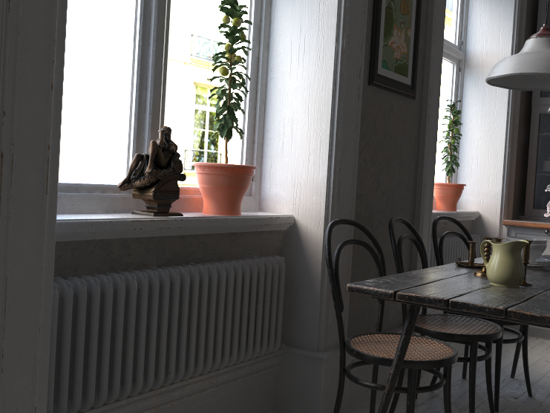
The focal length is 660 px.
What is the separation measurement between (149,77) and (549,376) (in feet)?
9.36

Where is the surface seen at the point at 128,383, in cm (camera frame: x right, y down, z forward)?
(-48, 58, 221)

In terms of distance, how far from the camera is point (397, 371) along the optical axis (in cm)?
224

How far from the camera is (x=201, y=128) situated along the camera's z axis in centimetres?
795

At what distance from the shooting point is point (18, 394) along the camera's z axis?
1728 mm

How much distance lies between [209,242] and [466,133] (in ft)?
10.1

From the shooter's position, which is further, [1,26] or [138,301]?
[138,301]

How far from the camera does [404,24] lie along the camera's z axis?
337 cm

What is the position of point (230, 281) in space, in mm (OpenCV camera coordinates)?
(-172, 293, 2585)

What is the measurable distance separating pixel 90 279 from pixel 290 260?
3.66 feet

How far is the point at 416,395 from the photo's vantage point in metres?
3.26

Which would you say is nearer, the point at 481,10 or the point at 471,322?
the point at 471,322

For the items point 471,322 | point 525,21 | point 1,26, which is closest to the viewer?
point 1,26

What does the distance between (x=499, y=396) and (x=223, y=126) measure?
202cm

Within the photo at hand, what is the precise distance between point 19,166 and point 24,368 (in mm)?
516

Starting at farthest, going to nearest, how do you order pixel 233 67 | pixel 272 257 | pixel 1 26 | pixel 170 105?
pixel 170 105
pixel 272 257
pixel 233 67
pixel 1 26

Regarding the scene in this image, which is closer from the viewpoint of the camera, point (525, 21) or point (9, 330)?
point (9, 330)

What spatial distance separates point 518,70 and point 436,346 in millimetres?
1120

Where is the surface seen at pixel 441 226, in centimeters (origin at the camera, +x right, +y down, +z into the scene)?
(116, 14, 454)

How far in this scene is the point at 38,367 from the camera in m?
1.76

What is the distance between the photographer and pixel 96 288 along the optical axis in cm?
207

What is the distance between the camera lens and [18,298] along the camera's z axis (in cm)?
171

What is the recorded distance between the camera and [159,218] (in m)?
2.34
